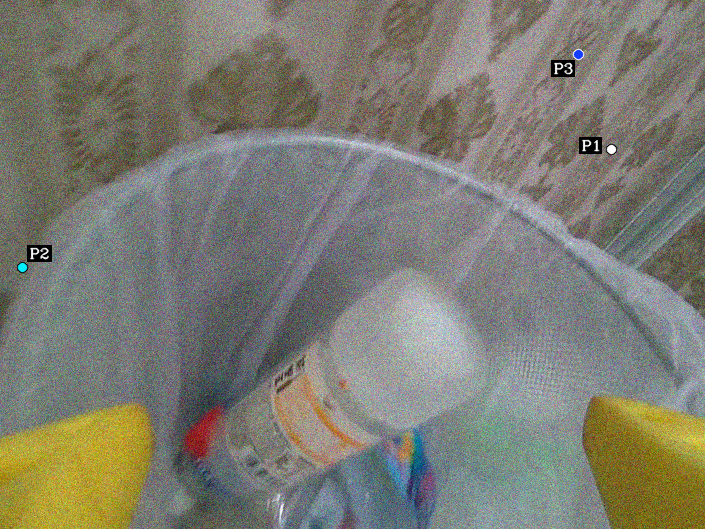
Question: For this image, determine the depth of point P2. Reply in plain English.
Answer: The camera is 217 millimeters from point P2.

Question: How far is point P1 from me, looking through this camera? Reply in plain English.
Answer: Close to 409 millimeters.

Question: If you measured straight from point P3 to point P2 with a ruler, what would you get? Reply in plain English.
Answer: That's roughly 363 millimeters.

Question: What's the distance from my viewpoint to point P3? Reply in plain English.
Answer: Depth: 292 millimeters.

